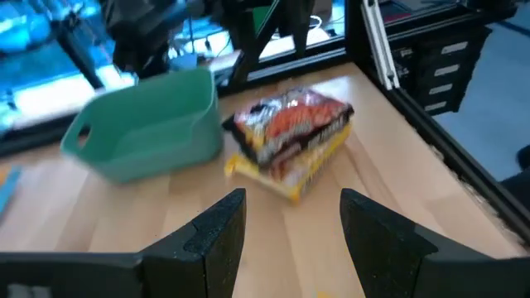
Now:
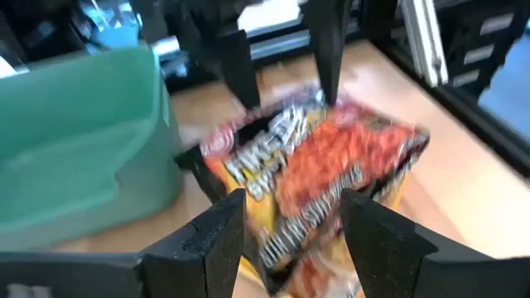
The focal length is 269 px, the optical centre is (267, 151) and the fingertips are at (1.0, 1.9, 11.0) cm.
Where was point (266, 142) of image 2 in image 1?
[266, 112]
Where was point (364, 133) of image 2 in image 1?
[314, 105]
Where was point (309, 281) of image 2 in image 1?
[280, 172]
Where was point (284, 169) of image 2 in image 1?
[270, 122]
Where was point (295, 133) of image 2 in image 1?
[279, 107]
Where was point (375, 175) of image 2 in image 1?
[317, 124]
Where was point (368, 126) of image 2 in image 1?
[317, 102]
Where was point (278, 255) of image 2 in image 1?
[264, 158]
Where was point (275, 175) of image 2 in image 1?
[266, 125]
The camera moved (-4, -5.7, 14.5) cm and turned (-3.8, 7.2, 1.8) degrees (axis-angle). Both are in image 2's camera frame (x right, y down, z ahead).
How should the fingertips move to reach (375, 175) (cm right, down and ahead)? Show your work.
Match in image 1: (317, 124)
Lens distortion: small
Corrected for the turn = (317, 124) rotated by (3.8, -7.2, -1.8) degrees = (282, 105)
Parallax in x = 282 - 375 = -93 px
Pixels from centre = 282 - 267 = 15 px
Depth = (focal length · move right - pixels from centre · move ahead) / parallax = (269 · (-4) - 15 · 14.5) / (-93) = (-1076 - 217.5) / (-93) = -1293.5 / (-93) = 13.9 cm
Right of the camera = (x - centre x) · depth / focal length = (375 - 267) · 13.9 / 269 = 5.6 cm
Down from the camera = (y - centre y) · depth / focal length = (175 - 151) · 13.9 / 269 = 1.2 cm
Offset = (right, down, depth) - fingertips = (5.6, 1.2, 13.9) - (1.0, 1.9, 11.0) = (4.6, -0.7, 2.9) cm
If I closed now, would that point be between the fingertips? no
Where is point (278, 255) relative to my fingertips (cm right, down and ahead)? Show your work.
Match in image 1: (264, 158)
Lens distortion: small
Corrected for the turn = (264, 158) rotated by (3.8, -7.2, -1.8) degrees = (230, 141)
Parallax in y = 141 - 255 = -114 px
Pixels from centre = 141 - 151 = -10 px
Depth = (focal length · move down - pixels from centre · move ahead) / parallax = (269 · (-5.7) - (-10) · 14.5) / (-114) = (-1533.3 - (-145)) / (-114) = -1388.3 / (-114) = 12.2 cm
Right of the camera = (x - centre x) · depth / focal length = (278 - 267) · 12.2 / 269 = 0.5 cm
Down from the camera = (y - centre y) · depth / focal length = (255 - 151) · 12.2 / 269 = 4.7 cm
Offset = (right, down, depth) - fingertips = (0.5, 4.7, 12.2) - (1.0, 1.9, 11.0) = (-0.5, 2.8, 1.2) cm
If I closed now, would that point be between the fingertips? no
